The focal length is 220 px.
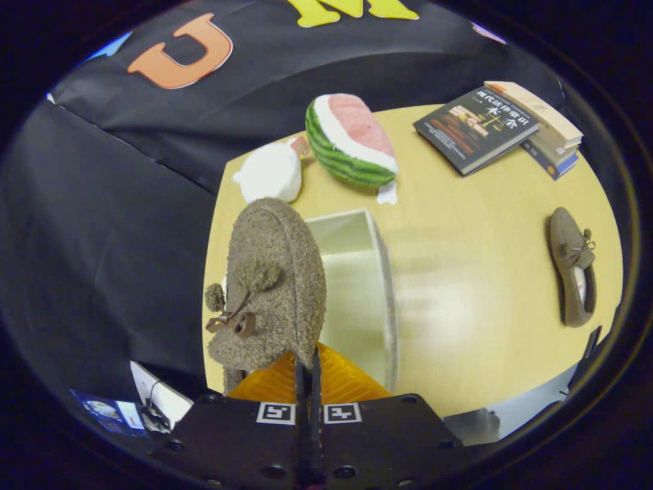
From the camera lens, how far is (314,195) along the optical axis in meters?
0.475

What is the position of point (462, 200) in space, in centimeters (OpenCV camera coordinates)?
(25.7, -9.6, 34.6)

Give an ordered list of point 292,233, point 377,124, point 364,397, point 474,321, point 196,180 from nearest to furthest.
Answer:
point 364,397 < point 292,233 < point 474,321 < point 377,124 < point 196,180

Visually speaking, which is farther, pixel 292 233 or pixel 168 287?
pixel 168 287

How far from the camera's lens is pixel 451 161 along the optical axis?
34.5 centimetres

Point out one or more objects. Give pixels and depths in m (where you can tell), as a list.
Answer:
- white plush [271, 173]: 0.400 m
- watermelon plush [353, 139]: 0.323 m
- fuzzy brown shoe [271, 285]: 0.127 m
- open white box [380, 272]
- pale wood desk [471, 320]: 0.269 m

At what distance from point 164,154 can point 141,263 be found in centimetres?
50.4

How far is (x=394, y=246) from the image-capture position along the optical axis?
366 mm

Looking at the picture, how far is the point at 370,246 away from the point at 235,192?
459 mm

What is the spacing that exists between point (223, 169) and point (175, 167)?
22.5 centimetres

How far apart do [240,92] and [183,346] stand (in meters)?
1.158

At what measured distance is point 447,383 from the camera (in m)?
0.240

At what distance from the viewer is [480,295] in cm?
27.8

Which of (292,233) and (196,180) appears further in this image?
(196,180)

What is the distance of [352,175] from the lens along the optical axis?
0.355m

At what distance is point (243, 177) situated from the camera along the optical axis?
1.419 feet

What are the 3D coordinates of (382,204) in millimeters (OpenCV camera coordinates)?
(108, -89, 407)

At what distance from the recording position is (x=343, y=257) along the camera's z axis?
38.3cm
